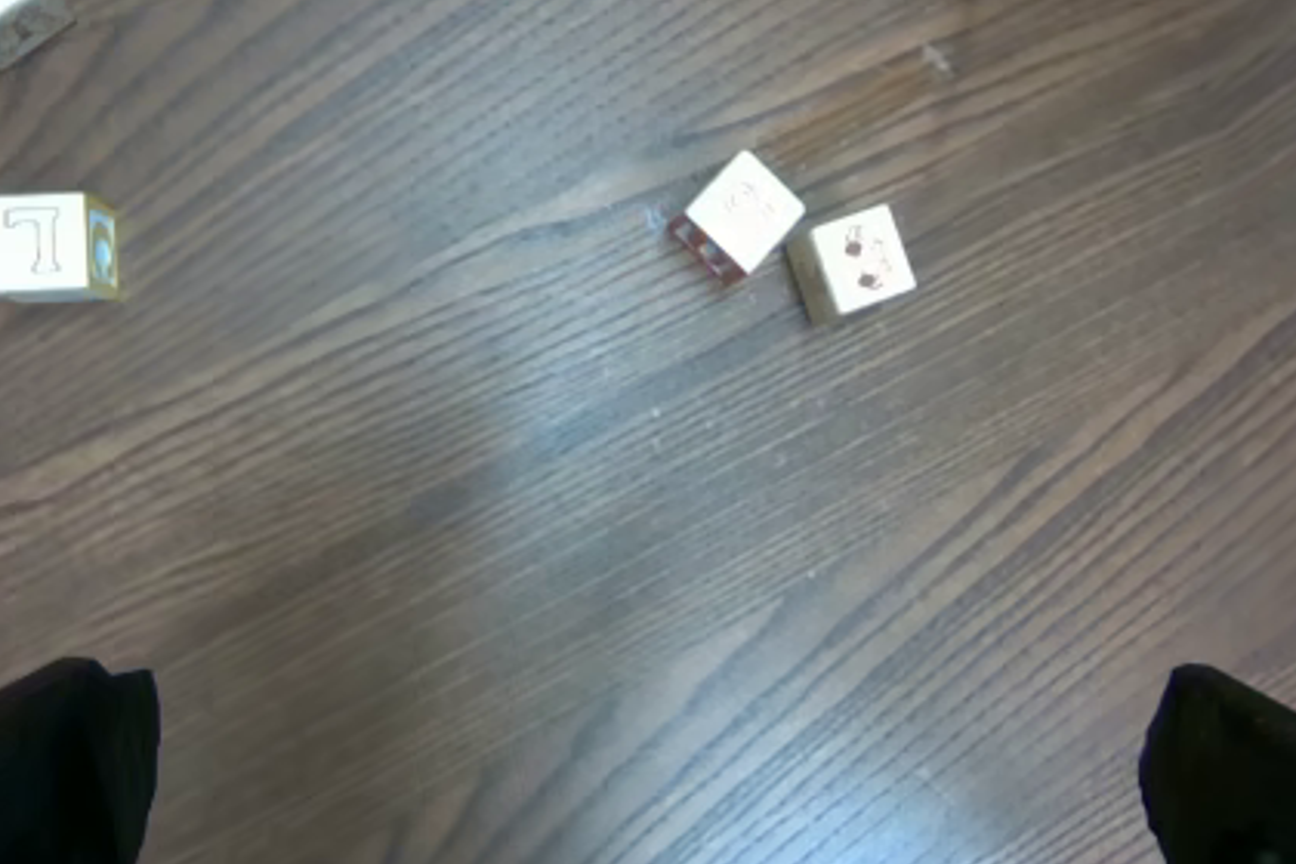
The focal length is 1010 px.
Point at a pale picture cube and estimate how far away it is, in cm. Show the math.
Location: (47, 236)
Opposite edges: (49, 195), (49, 300)
Size in pixels = 300 − 195 = 105 px
Real size ≈ 3.2 cm
Depth = focal length × real size / size in pixels = 1010 × 3.2 / 105 = 30.8 cm
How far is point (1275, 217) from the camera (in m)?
0.392
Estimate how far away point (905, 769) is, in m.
0.360
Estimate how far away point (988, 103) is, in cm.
37.8
